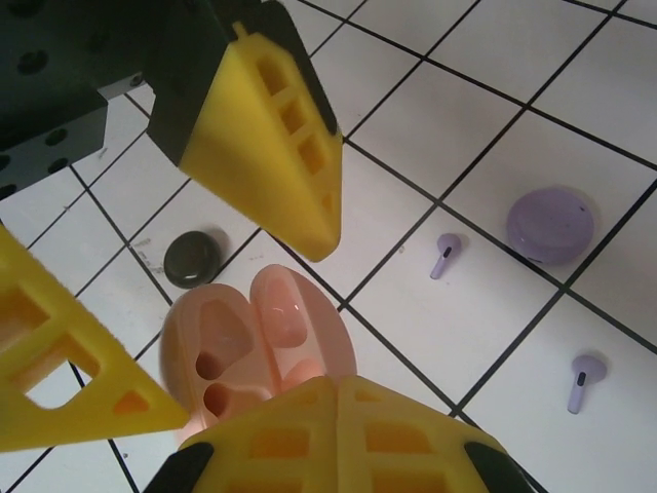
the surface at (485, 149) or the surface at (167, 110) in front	The surface at (167, 110).
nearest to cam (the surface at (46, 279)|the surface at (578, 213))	The surface at (46, 279).
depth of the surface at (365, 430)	68 mm.
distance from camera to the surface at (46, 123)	103 mm.
